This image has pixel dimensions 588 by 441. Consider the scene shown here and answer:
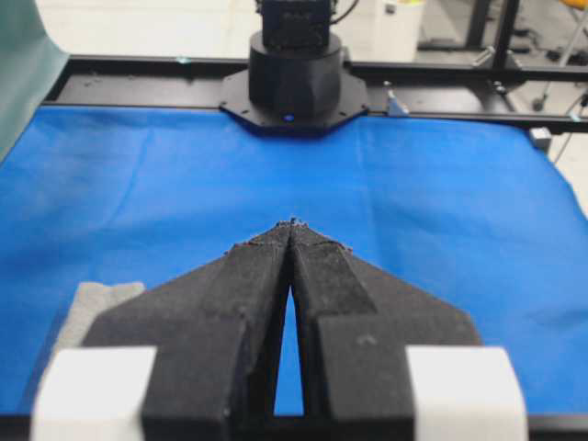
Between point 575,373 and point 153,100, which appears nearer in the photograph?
point 575,373

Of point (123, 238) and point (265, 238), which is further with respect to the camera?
point (123, 238)

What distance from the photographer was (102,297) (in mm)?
470

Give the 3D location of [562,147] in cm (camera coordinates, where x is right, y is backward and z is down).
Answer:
(35.6, -74.3, -8.8)

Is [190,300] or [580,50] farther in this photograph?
[580,50]

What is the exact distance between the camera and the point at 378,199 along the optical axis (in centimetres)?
63.1

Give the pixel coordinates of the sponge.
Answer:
(96, 304)

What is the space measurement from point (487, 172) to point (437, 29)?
2980 mm

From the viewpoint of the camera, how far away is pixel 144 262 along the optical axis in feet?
1.782

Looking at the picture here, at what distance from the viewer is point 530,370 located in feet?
1.456

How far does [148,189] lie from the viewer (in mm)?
637

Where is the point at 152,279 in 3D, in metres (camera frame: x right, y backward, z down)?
(-0.117, -0.524, 0.057)

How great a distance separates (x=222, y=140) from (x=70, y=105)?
0.235m

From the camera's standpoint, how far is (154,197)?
2.053ft

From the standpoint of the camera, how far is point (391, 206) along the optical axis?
621 mm

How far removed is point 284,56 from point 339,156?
0.142m

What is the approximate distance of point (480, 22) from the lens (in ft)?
10.601

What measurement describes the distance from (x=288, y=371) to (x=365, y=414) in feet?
1.226
